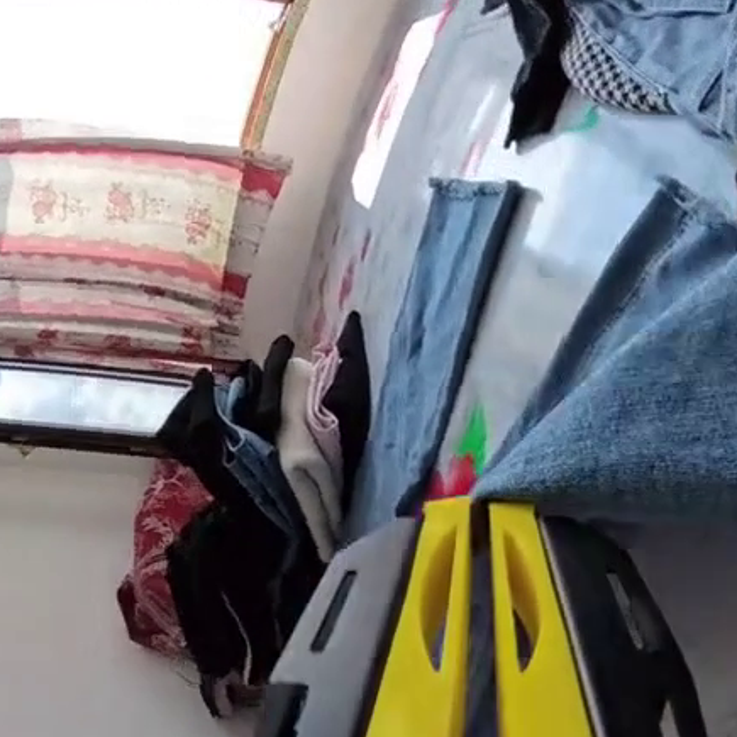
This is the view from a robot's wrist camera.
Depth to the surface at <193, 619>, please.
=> 1065 millimeters
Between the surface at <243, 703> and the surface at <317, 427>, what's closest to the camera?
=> the surface at <317, 427>
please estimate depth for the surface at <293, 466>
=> 912 millimeters
